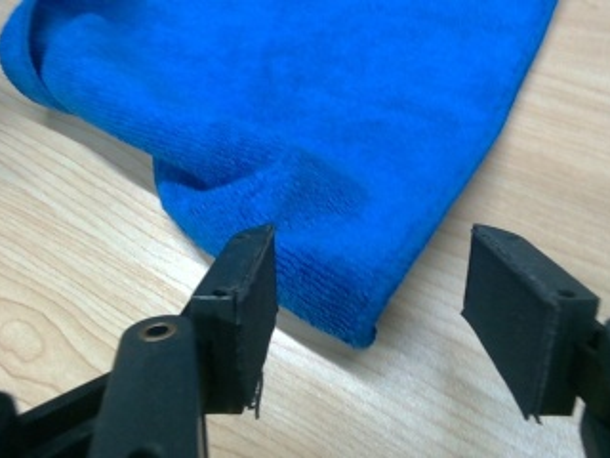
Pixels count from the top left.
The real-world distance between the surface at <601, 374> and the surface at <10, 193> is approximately 25.0 cm.
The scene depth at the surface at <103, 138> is 22.6 cm.
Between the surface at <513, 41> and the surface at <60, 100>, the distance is 23.0 cm.
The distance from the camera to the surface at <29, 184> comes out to 21.7 cm.
